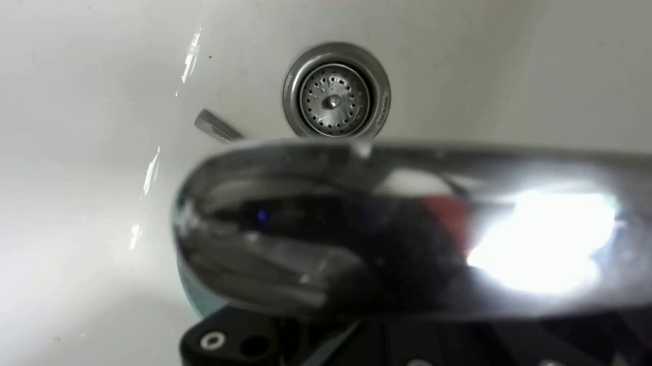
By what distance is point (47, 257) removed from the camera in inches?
13.43

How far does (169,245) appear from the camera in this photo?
1.324 ft

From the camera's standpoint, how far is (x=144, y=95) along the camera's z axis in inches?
15.27

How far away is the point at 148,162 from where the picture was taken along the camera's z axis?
1.295 feet

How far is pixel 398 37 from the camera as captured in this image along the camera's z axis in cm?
39.4

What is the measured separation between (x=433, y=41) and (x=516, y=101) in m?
0.106

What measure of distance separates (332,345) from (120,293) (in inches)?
14.10

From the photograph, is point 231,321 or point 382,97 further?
point 382,97

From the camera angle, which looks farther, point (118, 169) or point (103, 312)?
point (118, 169)

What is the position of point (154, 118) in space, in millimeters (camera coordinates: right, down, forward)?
(-182, -70, 391)

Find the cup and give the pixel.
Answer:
(199,295)

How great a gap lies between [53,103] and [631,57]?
1.905 ft

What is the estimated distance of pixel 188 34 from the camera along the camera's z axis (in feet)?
1.260

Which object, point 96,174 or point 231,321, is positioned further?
point 96,174

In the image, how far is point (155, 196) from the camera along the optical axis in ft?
1.306

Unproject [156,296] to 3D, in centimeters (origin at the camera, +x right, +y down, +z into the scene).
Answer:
(-17.9, 11.5, 38.9)

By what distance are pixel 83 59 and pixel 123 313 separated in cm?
26.0

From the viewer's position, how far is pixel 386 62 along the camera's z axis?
39.7cm
